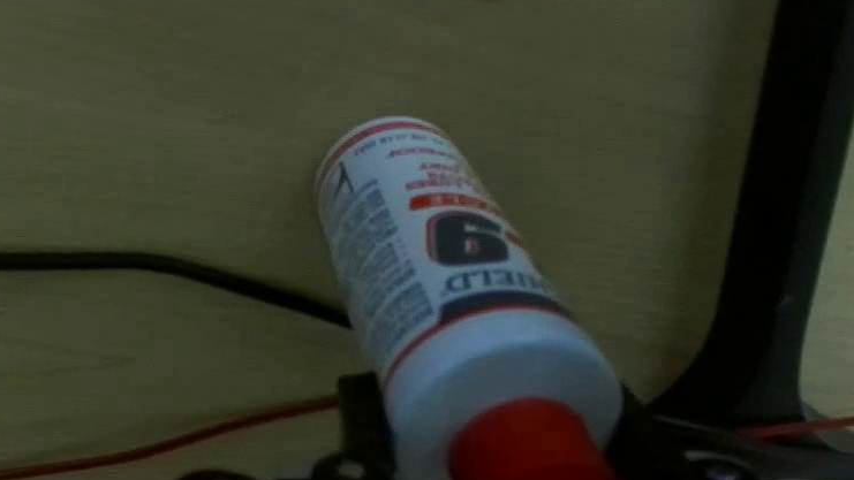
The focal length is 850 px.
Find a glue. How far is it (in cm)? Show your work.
Location: (500, 386)
Opposite edges: (385, 399), (586, 337)
Apparent span = sqrt((586 - 385)^2 + (399 - 337)^2) = 210 px
Actual span ≈ 3.7 cm
Distance = focal length * actual span / apparent span = 850 * 3.7 / 210 = 15.0 cm
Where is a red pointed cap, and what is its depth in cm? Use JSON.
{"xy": [526, 461], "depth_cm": 13.7}
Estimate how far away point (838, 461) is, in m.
0.325
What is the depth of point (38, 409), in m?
0.248
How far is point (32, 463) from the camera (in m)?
0.259
